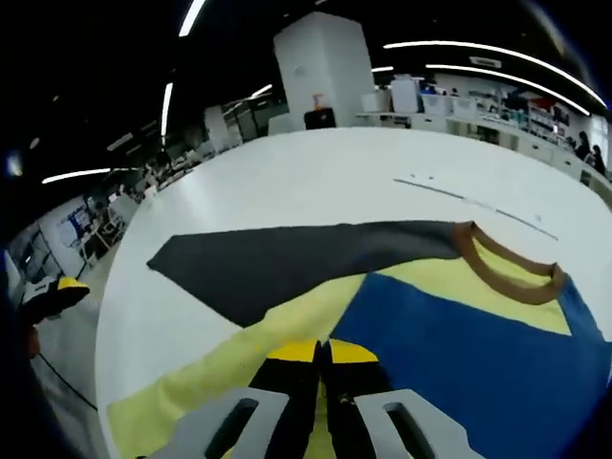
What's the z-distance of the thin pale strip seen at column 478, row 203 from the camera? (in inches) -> Close to 8.3 inches.
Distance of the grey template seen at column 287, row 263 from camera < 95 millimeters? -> no
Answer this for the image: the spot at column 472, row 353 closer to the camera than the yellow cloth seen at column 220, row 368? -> yes
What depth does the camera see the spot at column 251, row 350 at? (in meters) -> The spot at column 251, row 350 sits about 0.119 meters away.
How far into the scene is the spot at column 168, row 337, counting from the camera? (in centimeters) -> Roughly 14.7 centimeters.
